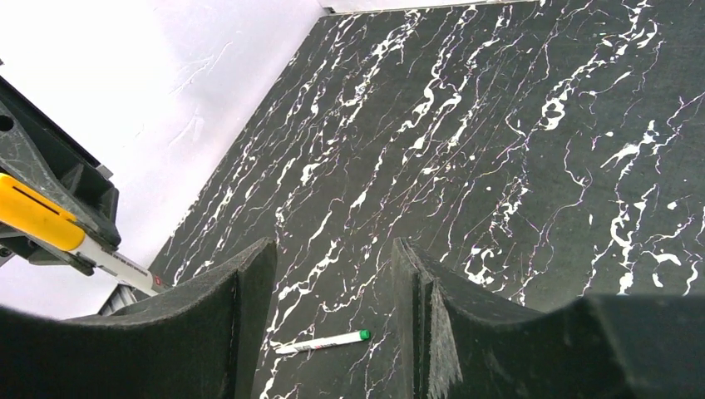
Would a leftward swipe starting at the yellow-orange cap at pixel column 30, row 212, as seen by the camera, head toward the green-ended pen at pixel column 361, row 336? No.
Suppose the green-ended pen at pixel column 361, row 336 got nudged directly toward the yellow-orange cap at pixel column 30, row 212. Would it move to the left or right in the image? Left.
If something moved straight from the lens to each object at the same pace, which trip, to the green-ended pen at pixel column 361, row 336 or the yellow-orange cap at pixel column 30, row 212, would be slower? The green-ended pen.
Cropping in from just one edge, from which edge, bottom or top, would the yellow-orange cap at pixel column 30, row 212 survive longer than the green-ended pen at pixel column 361, row 336? Bottom.
